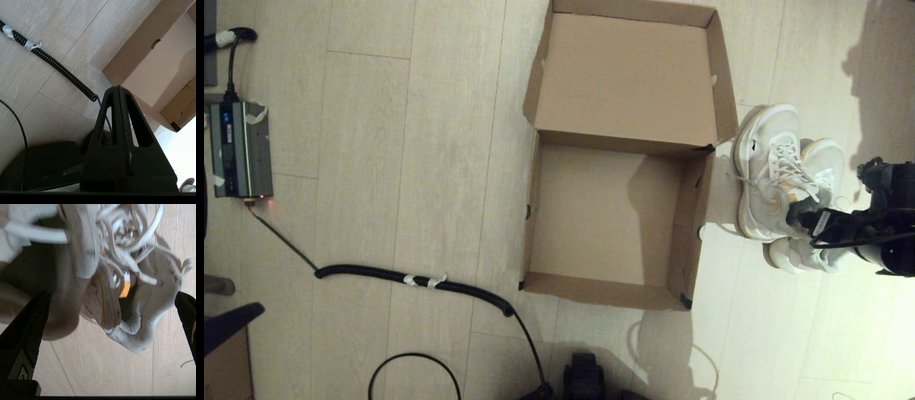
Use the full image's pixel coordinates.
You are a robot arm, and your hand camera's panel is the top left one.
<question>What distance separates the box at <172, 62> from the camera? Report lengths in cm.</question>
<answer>61.8</answer>
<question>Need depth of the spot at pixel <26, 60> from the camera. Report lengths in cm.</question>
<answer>49.5</answer>
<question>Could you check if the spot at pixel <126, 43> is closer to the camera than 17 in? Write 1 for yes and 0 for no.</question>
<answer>0</answer>
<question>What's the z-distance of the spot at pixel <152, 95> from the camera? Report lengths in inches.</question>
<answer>26.4</answer>
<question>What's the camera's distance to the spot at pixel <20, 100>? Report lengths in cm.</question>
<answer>55.3</answer>
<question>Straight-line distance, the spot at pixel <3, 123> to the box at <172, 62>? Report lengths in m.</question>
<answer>0.604</answer>
